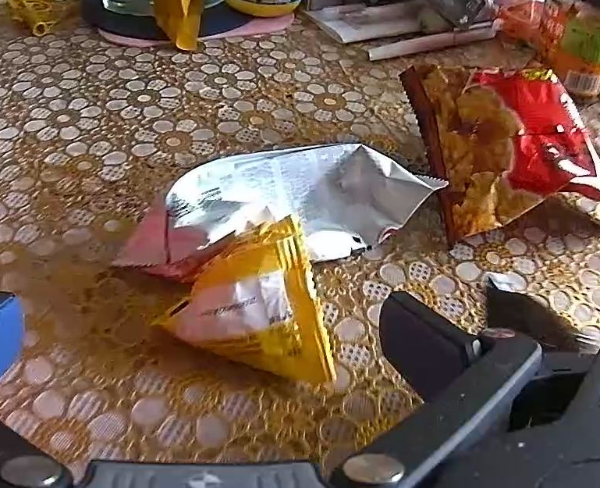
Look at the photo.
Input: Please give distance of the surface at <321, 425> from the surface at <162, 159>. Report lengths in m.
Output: 0.150 metres
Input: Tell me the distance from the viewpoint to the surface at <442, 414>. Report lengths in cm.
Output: 7.4 centimetres
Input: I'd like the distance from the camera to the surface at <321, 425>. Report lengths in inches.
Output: 7.4 inches
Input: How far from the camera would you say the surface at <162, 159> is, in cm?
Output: 27.3 centimetres
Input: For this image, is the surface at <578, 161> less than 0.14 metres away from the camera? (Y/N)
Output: N
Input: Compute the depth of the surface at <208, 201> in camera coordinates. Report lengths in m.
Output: 0.195 metres
